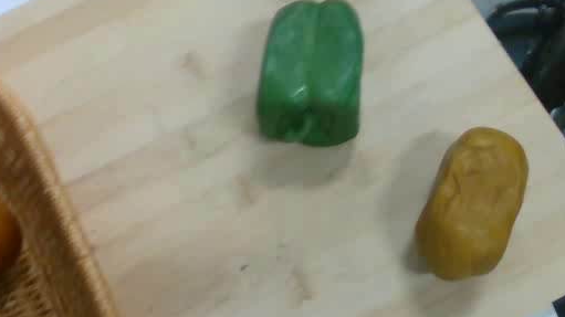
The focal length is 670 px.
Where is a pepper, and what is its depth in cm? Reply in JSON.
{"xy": [313, 59], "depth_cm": 38.6}
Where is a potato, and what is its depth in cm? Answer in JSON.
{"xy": [468, 217], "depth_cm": 36.6}
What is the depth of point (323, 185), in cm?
43.1
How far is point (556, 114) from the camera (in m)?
0.779
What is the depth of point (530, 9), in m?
0.942
